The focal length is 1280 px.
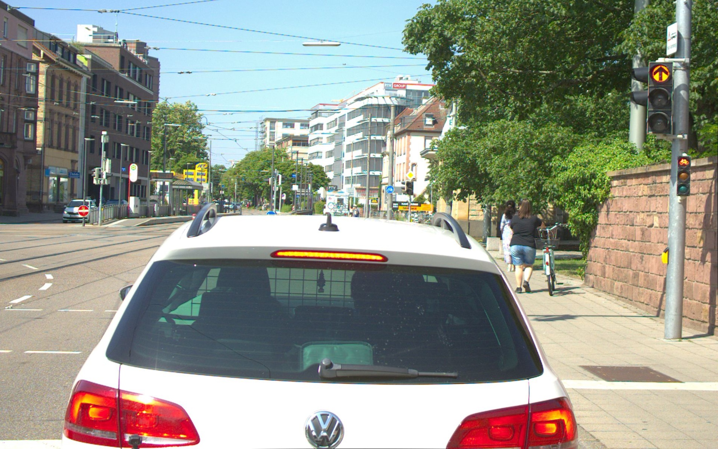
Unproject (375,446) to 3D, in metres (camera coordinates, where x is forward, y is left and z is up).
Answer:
(3.59, -0.05, -0.63)

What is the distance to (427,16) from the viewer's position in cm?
2780

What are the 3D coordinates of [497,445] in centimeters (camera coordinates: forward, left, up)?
(359, -39, -63)

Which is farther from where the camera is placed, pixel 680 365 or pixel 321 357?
pixel 680 365

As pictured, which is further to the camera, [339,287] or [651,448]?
[651,448]

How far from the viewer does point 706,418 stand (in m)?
8.87

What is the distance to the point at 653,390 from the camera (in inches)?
410

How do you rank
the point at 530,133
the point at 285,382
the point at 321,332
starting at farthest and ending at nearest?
the point at 530,133, the point at 321,332, the point at 285,382

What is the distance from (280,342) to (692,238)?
11.3m

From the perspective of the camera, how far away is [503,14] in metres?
24.8

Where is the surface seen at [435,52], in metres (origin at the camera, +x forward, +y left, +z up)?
(27.54, -1.68, 3.57)

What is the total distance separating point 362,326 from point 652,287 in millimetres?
15666

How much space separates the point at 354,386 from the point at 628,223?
57.3 ft

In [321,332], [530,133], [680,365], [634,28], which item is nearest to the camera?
[321,332]

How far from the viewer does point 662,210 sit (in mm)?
18405

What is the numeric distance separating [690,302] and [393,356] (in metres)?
11.4

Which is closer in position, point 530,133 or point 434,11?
point 434,11

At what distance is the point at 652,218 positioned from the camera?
18912mm

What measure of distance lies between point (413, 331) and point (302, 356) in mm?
332

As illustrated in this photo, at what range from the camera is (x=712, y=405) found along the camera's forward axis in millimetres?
9557

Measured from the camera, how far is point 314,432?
11.8 feet

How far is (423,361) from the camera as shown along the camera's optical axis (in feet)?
12.5

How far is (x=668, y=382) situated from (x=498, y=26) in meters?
15.3
